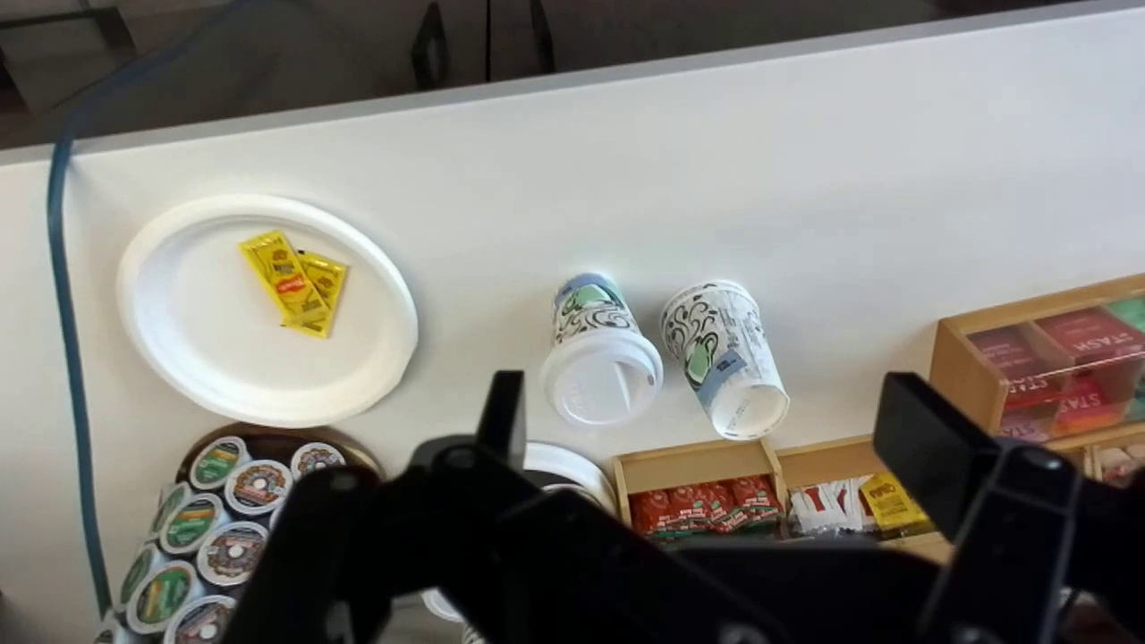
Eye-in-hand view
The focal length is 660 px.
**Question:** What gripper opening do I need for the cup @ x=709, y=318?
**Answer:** 2.7 inches.

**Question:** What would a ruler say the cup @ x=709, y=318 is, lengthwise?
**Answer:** 5.5 inches.

